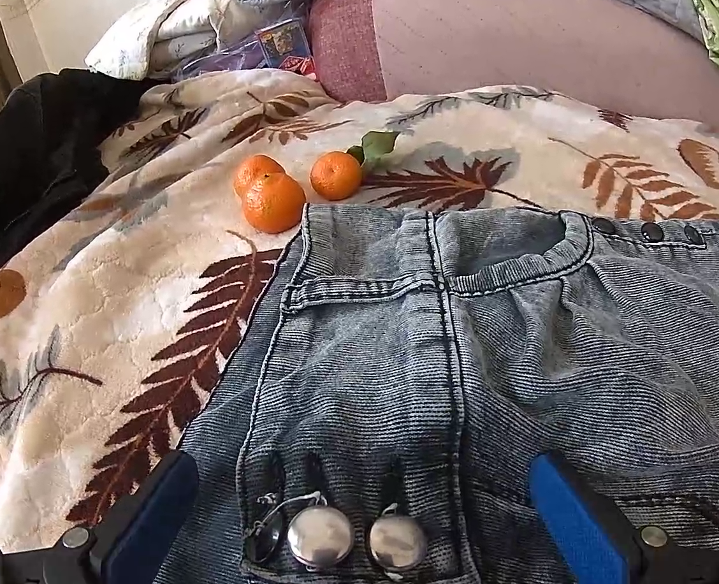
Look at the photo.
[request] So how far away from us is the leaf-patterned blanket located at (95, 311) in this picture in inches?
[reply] About 7.5 inches
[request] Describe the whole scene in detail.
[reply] A grey-blue denim garment with round metal buttons lies on a cream blanket patterned with brown and grey leaves, and the two blue-padded jaws of a gripper reach in from the bottom corners. Three small orange citrus fruits, with a green leaf beside one of them, sit just beyond the garment. Black fabric lies at the left, with a pink padded surface and some bundled cloth and packaging at the back.
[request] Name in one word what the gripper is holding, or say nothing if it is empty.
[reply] Nothing
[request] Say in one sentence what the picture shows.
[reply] The picture shows a denim garment and three orange citrus fruits on a leaf-patterned blanket, seen from between the open jaws of a gripper.
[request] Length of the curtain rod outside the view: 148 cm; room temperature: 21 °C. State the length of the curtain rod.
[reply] 148 cm
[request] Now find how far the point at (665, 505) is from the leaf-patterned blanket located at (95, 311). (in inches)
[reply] About 10.7 inches
